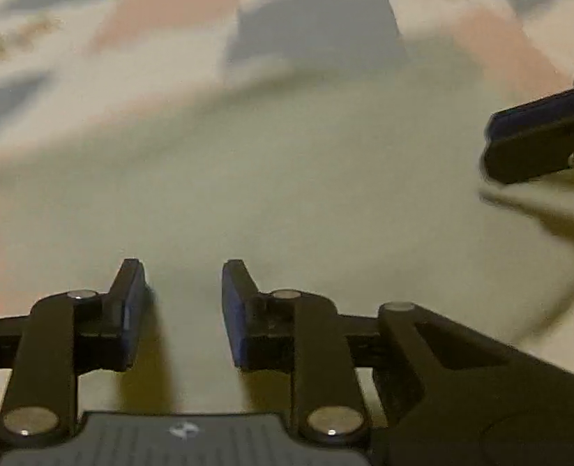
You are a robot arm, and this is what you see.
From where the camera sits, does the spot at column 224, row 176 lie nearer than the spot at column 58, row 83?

yes

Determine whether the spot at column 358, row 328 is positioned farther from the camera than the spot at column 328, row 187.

no

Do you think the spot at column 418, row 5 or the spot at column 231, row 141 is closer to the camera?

spot at column 231, row 141

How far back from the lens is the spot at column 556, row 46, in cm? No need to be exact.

33

